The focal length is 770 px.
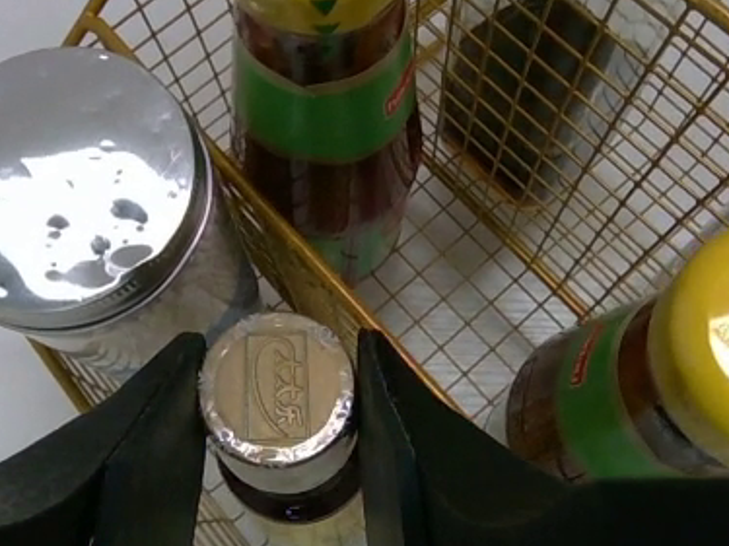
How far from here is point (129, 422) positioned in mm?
96

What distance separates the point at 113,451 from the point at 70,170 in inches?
3.00

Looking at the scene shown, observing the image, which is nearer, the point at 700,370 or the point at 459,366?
the point at 700,370

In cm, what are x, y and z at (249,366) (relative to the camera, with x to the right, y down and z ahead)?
(-2.0, 1.6, 13.1)

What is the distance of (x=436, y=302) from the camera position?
0.325 m

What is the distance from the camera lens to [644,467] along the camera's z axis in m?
0.125

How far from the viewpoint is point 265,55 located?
0.447 ft

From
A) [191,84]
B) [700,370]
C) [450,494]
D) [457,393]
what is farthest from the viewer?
[191,84]

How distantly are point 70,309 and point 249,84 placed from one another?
0.056 m

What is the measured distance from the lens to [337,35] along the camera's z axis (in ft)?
0.406

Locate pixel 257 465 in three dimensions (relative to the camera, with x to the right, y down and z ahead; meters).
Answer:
(-0.018, 0.032, 0.128)

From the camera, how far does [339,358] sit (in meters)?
0.132

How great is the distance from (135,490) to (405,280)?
24.3cm

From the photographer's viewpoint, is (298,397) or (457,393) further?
(457,393)

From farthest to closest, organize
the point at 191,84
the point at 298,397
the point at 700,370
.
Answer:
the point at 191,84 → the point at 298,397 → the point at 700,370

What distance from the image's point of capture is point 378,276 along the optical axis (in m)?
0.328

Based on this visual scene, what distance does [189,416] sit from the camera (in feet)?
0.417

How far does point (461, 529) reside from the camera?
5.7 cm

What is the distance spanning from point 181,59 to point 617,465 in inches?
11.96

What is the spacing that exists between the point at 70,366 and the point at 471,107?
0.508ft

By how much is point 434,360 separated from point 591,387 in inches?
7.25

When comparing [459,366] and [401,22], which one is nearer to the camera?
[401,22]

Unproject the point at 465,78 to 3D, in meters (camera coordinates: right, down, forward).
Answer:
(0.033, -0.064, 0.253)
